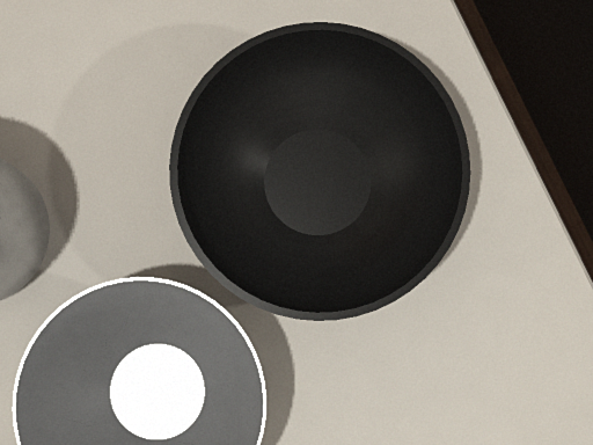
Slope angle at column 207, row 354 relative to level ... 50 degrees
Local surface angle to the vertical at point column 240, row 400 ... 35 degrees
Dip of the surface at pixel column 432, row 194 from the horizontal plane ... 50 degrees
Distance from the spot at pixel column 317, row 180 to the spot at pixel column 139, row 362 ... 4.3 in
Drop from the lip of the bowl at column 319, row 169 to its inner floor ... 1.5 in
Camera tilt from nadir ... 5 degrees
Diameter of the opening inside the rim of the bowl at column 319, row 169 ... 4.4 in
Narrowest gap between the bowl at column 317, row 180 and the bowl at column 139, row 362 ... 0.3 in
